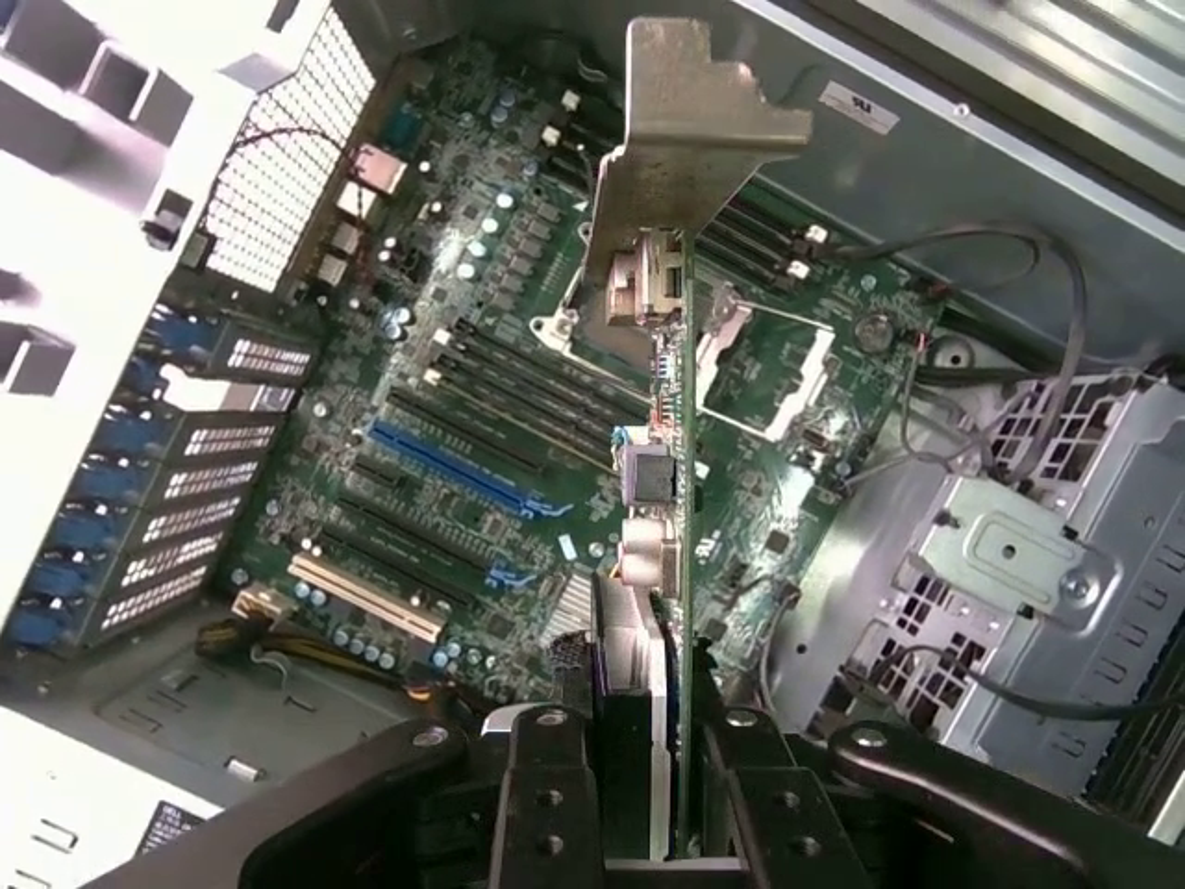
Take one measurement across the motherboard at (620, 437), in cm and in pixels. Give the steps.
True size ≈ 29.7 cm
Opposite edges: (318, 297), (825, 532)
Apparent size = sqrt((825 - 318)^2 + (532 - 297)^2) = 559 px
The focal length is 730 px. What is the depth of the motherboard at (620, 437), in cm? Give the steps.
Distance from the camera = focal length * true size / apparent size = 730 * 29.7 / 559 = 38.8 cm
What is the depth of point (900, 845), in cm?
9.6
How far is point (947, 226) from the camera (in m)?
0.314
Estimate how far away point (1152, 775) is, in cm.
31.8
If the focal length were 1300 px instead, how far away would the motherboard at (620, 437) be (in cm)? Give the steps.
Distance from the camera = focal length * true size / apparent size = 1300 * 29.7 / 559 = 69.1 cm
